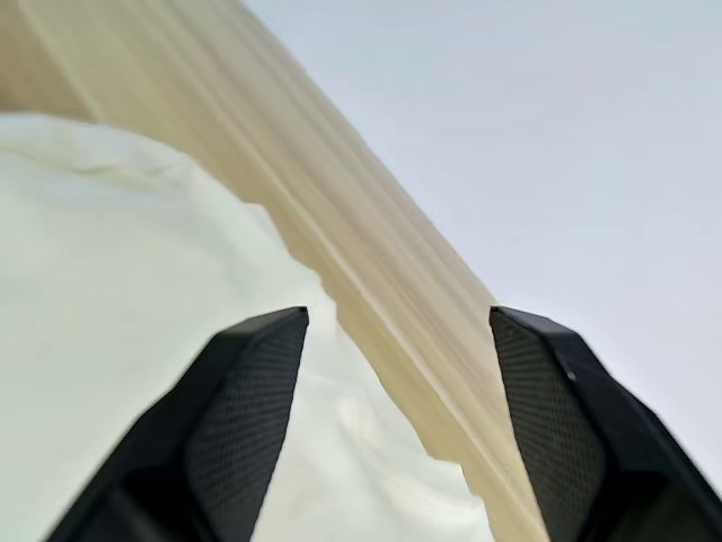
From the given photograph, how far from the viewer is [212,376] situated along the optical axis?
0.060m

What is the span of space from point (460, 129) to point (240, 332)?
44.3cm

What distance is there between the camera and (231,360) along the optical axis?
0.063 m

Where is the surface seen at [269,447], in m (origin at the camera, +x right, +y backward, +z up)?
(-0.021, -0.076, -0.034)

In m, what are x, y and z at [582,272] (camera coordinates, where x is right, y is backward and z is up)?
(0.263, -0.418, 0.022)

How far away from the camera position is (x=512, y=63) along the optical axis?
39.5 cm

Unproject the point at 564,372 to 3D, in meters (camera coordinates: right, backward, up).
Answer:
(0.036, -0.062, -0.015)

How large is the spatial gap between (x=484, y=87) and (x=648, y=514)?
0.468 metres

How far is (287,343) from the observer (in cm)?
8.7

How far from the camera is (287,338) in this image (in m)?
0.086

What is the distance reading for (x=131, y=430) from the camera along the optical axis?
55 millimetres

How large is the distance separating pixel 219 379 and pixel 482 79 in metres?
0.473

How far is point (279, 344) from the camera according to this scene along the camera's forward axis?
81 millimetres

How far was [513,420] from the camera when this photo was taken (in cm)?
8.2

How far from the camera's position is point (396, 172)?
0.471 m

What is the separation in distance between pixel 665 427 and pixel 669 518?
1.5 cm

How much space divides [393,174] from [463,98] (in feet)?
0.402

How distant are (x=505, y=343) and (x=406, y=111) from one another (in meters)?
0.439
